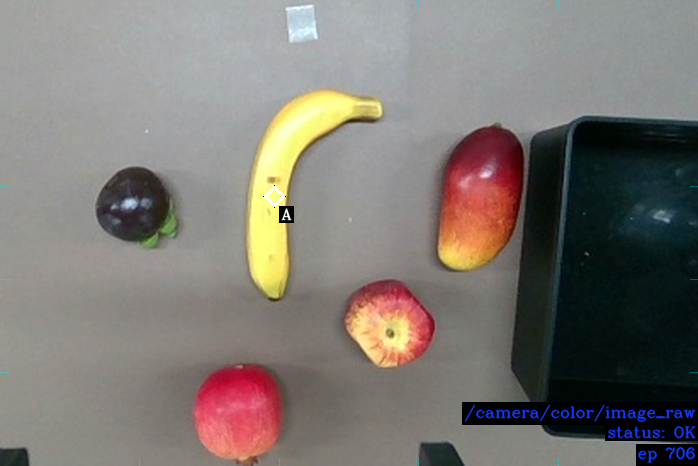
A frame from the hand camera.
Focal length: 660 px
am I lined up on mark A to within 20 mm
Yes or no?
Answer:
no
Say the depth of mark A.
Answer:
about 545 mm
